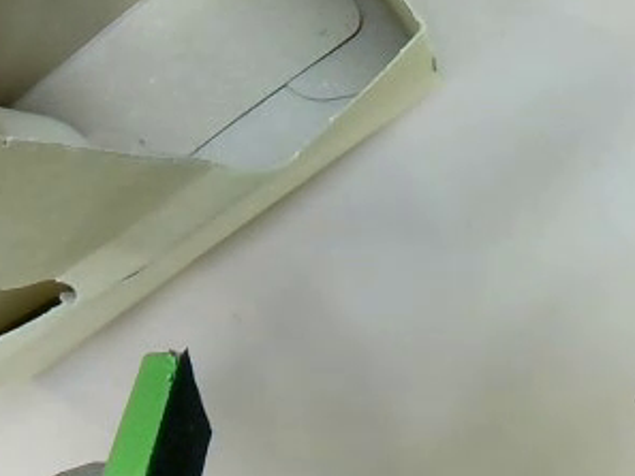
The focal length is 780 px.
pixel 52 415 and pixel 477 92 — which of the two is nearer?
pixel 477 92

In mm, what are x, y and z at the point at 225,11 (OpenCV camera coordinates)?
(-31, -75, 249)

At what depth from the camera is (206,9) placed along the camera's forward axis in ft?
0.821

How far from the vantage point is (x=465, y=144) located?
234 mm

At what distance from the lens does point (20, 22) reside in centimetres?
22.0

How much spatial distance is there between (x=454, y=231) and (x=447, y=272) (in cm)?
1.3

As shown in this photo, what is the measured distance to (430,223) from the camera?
0.777 feet

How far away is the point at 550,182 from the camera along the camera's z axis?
0.228m

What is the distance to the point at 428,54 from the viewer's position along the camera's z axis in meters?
0.202

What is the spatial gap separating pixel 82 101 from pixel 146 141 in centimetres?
2.9

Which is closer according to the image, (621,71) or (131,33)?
(621,71)

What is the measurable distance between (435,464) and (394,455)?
13 millimetres

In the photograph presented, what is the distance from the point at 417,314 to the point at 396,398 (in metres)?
0.028

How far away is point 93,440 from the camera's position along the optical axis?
0.265 meters

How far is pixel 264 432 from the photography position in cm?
25.1

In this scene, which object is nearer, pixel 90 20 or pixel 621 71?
pixel 621 71

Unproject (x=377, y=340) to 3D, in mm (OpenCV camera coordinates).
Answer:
(18, 32, 242)
